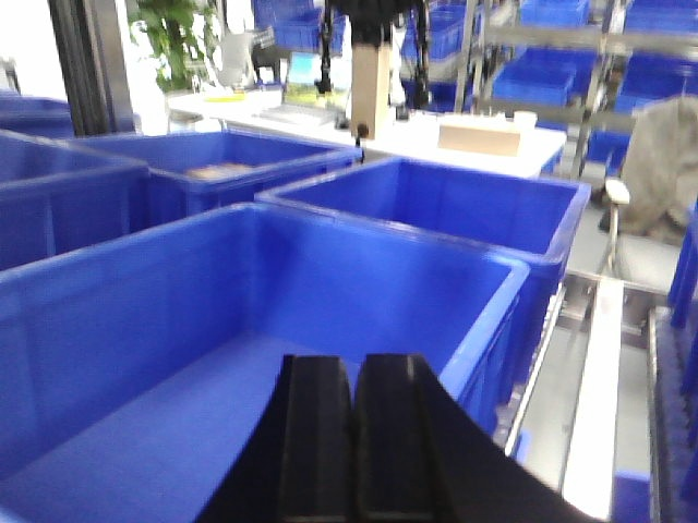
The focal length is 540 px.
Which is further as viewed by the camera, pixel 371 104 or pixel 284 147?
pixel 371 104

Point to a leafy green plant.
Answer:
(180, 34)

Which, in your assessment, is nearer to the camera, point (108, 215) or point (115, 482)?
point (115, 482)

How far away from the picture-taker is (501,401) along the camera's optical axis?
0.539 m

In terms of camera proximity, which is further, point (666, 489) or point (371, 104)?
point (371, 104)

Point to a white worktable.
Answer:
[432, 132]

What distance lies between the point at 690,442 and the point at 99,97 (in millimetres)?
1024

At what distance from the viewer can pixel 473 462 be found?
0.261 feet

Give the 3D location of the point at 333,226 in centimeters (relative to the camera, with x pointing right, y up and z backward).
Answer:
(-1.5, 1.9, -54.8)

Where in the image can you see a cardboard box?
(480, 133)

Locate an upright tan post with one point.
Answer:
(372,87)

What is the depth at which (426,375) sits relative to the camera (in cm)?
10.6

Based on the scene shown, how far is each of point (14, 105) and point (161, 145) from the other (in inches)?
22.32

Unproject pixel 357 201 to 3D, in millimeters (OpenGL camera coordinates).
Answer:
(14, 66, -813)

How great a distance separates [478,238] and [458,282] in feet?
1.365

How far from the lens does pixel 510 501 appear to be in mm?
70

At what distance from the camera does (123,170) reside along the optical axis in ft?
2.069

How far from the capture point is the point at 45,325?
0.381 m

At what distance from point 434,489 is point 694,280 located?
81.7 centimetres

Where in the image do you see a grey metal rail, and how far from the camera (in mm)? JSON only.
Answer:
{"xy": [594, 372], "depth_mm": 598}

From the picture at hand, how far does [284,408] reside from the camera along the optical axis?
0.315 feet

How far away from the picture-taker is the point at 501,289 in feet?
1.376
